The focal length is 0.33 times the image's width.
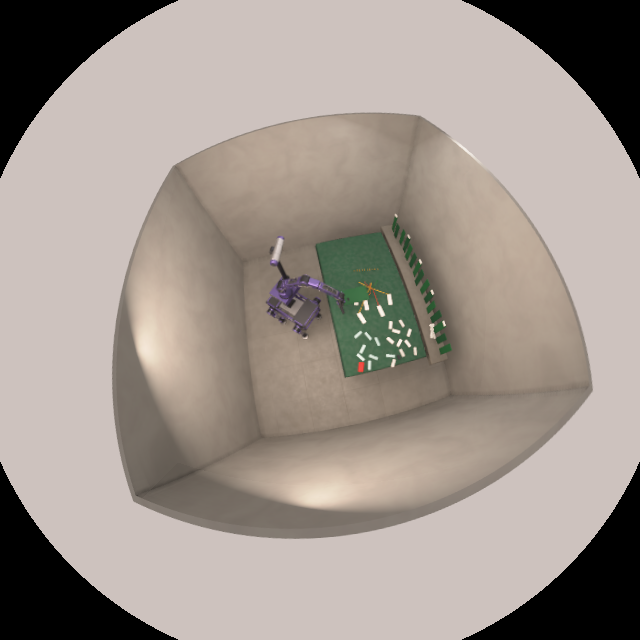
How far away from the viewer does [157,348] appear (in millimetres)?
1246

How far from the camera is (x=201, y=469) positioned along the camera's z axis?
4.078 ft

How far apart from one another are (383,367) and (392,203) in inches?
99.11

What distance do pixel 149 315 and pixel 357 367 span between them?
1938 mm

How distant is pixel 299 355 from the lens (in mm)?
2973

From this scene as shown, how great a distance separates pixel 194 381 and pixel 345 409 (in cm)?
193.2

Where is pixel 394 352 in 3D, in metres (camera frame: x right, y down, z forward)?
(0.776, 0.338, 2.086)

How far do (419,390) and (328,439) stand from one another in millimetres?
1467

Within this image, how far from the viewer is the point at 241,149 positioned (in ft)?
5.433

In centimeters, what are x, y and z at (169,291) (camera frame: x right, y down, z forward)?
(-131.1, -24.8, 150.2)

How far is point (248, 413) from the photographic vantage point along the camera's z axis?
2.502 m

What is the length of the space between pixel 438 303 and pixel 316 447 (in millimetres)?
2372

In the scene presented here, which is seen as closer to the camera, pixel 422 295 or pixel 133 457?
pixel 133 457

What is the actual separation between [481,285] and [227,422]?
2976 mm

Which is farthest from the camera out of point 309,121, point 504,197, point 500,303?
point 309,121

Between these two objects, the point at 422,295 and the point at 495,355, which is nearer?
the point at 495,355

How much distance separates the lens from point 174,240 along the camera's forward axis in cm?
161.7

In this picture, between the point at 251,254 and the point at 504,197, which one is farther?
the point at 251,254

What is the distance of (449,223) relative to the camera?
185.9cm

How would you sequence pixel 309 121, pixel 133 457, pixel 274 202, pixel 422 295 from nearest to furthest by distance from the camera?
pixel 133 457 < pixel 309 121 < pixel 422 295 < pixel 274 202

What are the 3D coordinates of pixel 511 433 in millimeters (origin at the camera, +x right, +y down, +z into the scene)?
(1066, 632, 701)

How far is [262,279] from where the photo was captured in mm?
3437

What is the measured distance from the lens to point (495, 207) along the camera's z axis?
3.688ft
